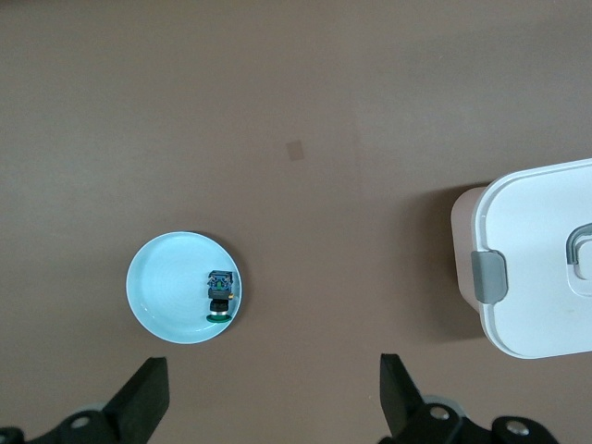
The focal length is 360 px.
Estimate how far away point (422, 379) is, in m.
0.605
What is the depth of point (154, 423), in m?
0.136
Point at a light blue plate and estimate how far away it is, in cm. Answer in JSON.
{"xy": [169, 270], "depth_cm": 58.2}
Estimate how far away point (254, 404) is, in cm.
61.3
